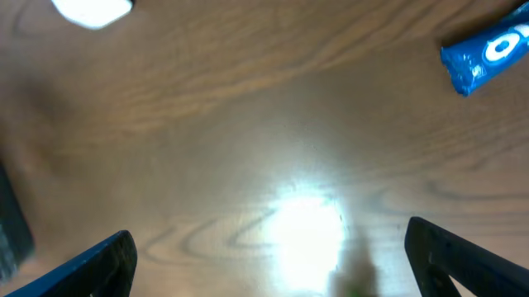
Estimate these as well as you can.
- forward reach from the jaw tips to the blue Oreo pack: 9.1 inches
- end effector lateral offset to the blue Oreo pack: right by 9.1 inches
- Gripper-view vertical move to the blue Oreo pack: up
